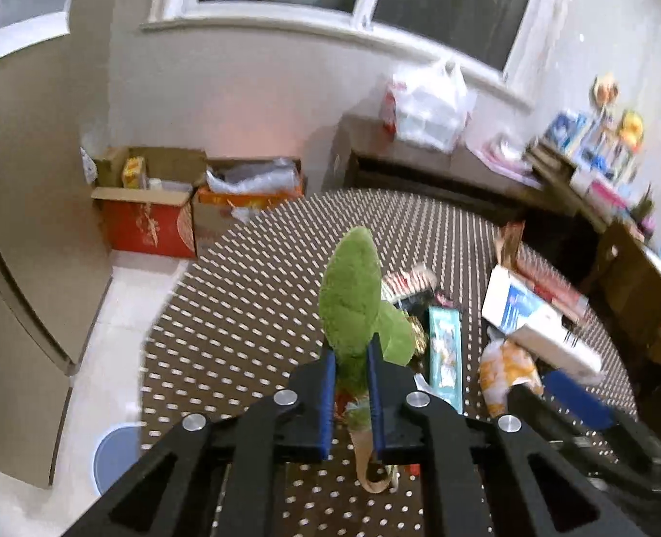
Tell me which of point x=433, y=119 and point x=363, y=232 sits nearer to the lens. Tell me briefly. Point x=363, y=232 is closer.
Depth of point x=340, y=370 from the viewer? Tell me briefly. Maybe 11 centimeters.
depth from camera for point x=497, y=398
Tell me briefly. Looks like 18 centimeters.
